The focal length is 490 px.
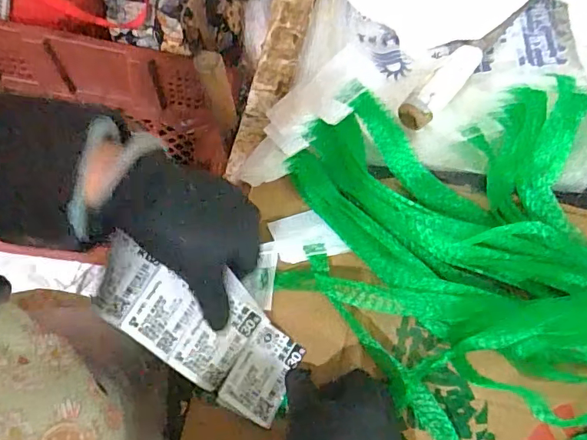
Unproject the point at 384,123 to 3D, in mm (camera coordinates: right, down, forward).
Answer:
(68, -72, 366)

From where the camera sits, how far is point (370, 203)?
34.8cm

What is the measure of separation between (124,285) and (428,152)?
24.3 centimetres

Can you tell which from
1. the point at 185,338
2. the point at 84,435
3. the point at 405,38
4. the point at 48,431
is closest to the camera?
the point at 48,431

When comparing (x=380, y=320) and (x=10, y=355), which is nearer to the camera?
(x=10, y=355)

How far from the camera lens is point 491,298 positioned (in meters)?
0.319

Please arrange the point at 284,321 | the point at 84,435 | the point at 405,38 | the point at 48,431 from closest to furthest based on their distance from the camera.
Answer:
the point at 48,431
the point at 84,435
the point at 284,321
the point at 405,38

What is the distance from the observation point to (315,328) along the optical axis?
0.349 m

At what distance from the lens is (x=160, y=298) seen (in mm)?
307

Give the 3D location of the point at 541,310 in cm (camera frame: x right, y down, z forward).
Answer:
(15.0, 5.5, 29.6)

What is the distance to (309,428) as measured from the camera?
0.335m

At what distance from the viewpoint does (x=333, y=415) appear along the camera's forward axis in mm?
339

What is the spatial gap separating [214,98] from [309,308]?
16.6 cm

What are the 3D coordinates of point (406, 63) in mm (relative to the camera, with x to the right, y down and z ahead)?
(94, -131, 409)

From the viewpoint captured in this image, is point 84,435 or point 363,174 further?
point 363,174

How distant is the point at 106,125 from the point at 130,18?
21.97 inches

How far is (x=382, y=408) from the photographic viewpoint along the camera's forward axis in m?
0.337

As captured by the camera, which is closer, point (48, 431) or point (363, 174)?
point (48, 431)

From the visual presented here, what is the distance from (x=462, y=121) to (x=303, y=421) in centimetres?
25.3

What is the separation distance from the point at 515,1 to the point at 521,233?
205 millimetres

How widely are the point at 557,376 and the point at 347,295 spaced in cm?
14.5

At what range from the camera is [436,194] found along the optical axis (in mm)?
371

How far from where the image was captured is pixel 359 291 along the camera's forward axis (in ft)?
1.112
